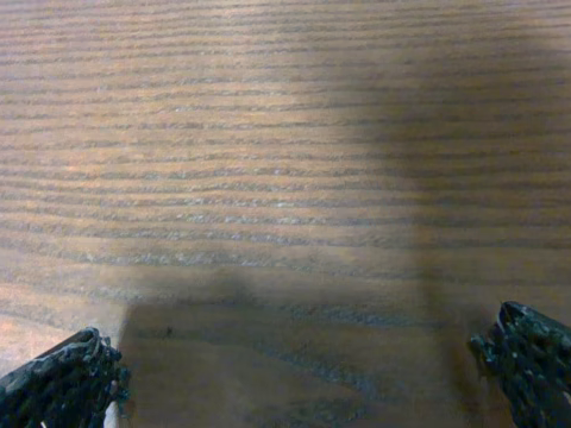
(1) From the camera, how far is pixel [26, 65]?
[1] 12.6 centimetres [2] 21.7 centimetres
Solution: 1
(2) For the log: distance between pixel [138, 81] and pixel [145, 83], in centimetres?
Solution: 0.3 centimetres
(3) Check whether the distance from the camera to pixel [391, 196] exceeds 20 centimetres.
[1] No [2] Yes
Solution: 1
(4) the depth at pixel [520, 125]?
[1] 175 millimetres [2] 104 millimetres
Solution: 2
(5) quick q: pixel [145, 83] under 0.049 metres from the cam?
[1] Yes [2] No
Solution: 2
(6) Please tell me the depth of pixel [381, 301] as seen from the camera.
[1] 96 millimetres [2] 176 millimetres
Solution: 1
